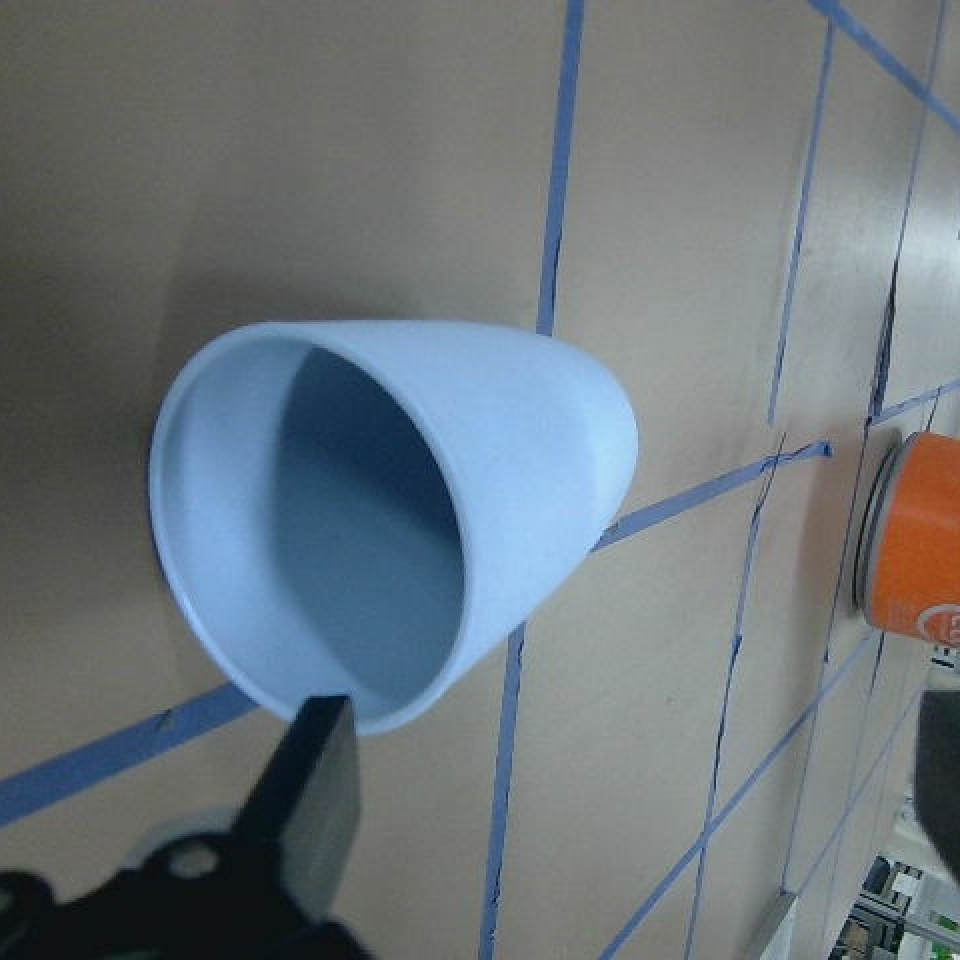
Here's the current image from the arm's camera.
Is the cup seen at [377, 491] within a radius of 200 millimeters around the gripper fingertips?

Yep

